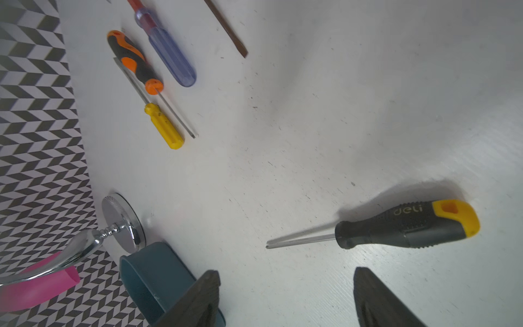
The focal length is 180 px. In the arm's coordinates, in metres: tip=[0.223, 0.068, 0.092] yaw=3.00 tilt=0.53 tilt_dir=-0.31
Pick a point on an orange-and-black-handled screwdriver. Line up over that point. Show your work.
Orange-and-black-handled screwdriver: at (418, 224)
Where the gripper would land: (329, 198)
Error right in the image ≈ 0.060 m
Error up in the image ≈ 0.011 m, ignoring height (the point only appears below the landing spot because of the viewpoint)
Image right, in the arm's axes = (cos(yaw), sin(yaw)) = (cos(3.00), sin(3.00)) = (-0.990, 0.141)
Image up, in the arm's axes = (-sin(yaw), cos(yaw)) = (-0.141, -0.990)
Move = error right × image right + error up × image up = 0.060 × (-0.990, 0.141) + 0.011 × (-0.141, -0.990) = (-0.061, -0.002) m
New position = tip + move = (0.223, 0.068) + (-0.061, -0.002) = (0.162, 0.066) m
Distance to move = √((-0.061)² + (-0.002)²) = 0.061 m
Already lined up (within 0.02 m)? 0.061 ≥ 0.02, so no
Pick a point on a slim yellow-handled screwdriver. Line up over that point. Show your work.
Slim yellow-handled screwdriver: at (160, 120)
Where the gripper would land: (329, 198)
Error right in the image ≈ -0.217 m
Error up in the image ≈ 0.052 m
Image right, in the arm's axes = (cos(yaw), sin(yaw)) = (cos(3.00), sin(3.00)) = (-0.990, 0.141)
Image up, in the arm's axes = (-sin(yaw), cos(yaw)) = (-0.141, -0.990)
Move = error right × image right + error up × image up = -0.217 × (-0.990, 0.141) + 0.052 × (-0.141, -0.990) = (0.207, -0.082) m
New position = tip + move = (0.223, 0.068) + (0.207, -0.082) = (0.430, -0.014) m
Distance to move = √(0.207² + (-0.082)²) = 0.223 m
Already lined up (within 0.02 m)? 0.223 ≥ 0.02, so no
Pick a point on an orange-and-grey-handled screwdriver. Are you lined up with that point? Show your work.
Orange-and-grey-handled screwdriver: at (129, 56)
Where the gripper would land: (329, 198)
Error right in the image ≈ -0.238 m
Error up in the image ≈ 0.120 m
Image right, in the arm's axes = (cos(yaw), sin(yaw)) = (cos(3.00), sin(3.00)) = (-0.990, 0.141)
Image up, in the arm's axes = (-sin(yaw), cos(yaw)) = (-0.141, -0.990)
Move = error right × image right + error up × image up = -0.238 × (-0.990, 0.141) + 0.120 × (-0.141, -0.990) = (0.219, -0.152) m
New position = tip + move = (0.223, 0.068) + (0.219, -0.152) = (0.442, -0.084) m
Distance to move = √(0.219² + (-0.152)²) = 0.267 m
Lined up (within 0.02 m)? 0.267 ≥ 0.02, so no
